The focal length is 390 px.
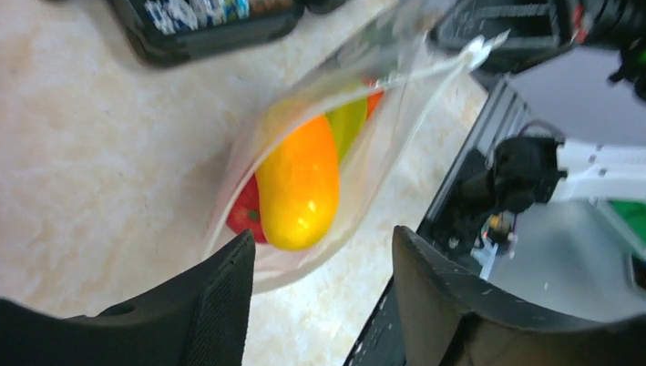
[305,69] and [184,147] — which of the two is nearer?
[184,147]

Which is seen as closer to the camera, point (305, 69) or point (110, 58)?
point (110, 58)

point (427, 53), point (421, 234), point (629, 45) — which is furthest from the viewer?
point (421, 234)

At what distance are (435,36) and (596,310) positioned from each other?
66.1 cm

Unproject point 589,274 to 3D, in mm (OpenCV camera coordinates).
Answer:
(470, 162, 684)

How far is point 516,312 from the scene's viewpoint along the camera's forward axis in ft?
0.23

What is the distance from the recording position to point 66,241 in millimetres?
343

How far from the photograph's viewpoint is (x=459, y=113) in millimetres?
671

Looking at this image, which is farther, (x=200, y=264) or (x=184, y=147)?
(x=184, y=147)

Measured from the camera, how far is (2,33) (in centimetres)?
37.4

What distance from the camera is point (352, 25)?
616 millimetres

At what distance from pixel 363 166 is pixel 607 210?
0.77 m

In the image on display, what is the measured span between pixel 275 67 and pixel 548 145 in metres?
0.36

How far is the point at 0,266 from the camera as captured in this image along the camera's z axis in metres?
0.32

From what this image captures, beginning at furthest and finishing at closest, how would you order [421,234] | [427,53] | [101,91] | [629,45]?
1. [421,234]
2. [101,91]
3. [629,45]
4. [427,53]

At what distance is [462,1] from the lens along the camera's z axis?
234mm

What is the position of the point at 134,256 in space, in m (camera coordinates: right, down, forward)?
(-0.175, 0.068, 0.364)

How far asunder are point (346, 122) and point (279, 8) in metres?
0.27

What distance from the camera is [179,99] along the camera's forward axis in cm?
43.8

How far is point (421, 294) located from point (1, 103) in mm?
416

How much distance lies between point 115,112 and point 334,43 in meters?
0.32

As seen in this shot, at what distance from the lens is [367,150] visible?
0.794 ft

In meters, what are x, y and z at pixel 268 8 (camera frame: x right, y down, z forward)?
(-0.065, -0.207, 0.468)
